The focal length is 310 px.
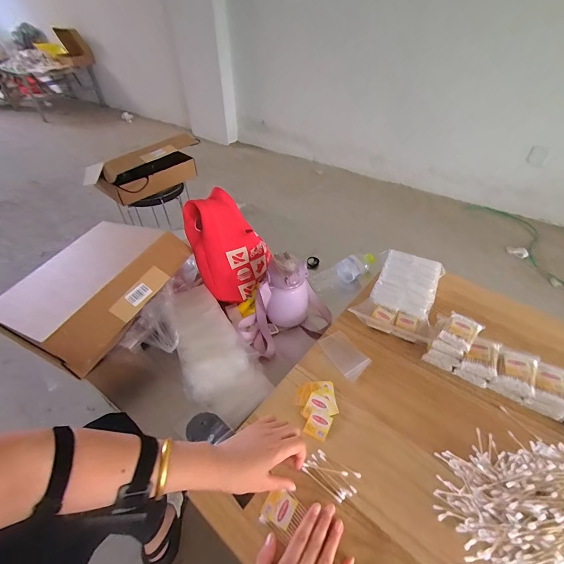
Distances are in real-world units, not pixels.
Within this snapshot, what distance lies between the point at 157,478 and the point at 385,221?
2029 millimetres

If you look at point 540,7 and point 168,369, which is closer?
point 168,369

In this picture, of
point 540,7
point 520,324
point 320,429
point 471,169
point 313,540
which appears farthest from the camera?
point 471,169

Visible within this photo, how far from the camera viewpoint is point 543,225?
182.2 cm

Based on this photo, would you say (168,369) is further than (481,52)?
No

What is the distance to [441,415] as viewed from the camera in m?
0.551

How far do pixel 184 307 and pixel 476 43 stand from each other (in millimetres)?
2027

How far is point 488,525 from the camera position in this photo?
39.7 centimetres

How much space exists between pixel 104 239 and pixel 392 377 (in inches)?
29.17

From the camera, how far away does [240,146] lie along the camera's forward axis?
7.886ft

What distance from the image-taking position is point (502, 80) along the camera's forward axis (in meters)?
1.720

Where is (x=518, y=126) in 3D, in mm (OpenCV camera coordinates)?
(1406, -923, 1825)

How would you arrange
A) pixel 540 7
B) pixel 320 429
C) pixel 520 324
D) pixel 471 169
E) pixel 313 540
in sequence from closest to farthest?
1. pixel 313 540
2. pixel 320 429
3. pixel 520 324
4. pixel 540 7
5. pixel 471 169

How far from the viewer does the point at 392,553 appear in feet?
1.358

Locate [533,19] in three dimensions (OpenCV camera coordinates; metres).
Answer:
(1.257, -1.313, 1.538)

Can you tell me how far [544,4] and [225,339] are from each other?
221.0cm

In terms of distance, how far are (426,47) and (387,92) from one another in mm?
278

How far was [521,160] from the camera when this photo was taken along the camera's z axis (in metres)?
1.902

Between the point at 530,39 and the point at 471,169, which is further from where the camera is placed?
the point at 471,169

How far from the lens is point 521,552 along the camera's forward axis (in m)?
0.368

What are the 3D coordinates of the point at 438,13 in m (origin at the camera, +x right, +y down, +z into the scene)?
(0.792, -1.365, 1.559)

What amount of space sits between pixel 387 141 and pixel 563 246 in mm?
1189

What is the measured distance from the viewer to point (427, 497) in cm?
46.3
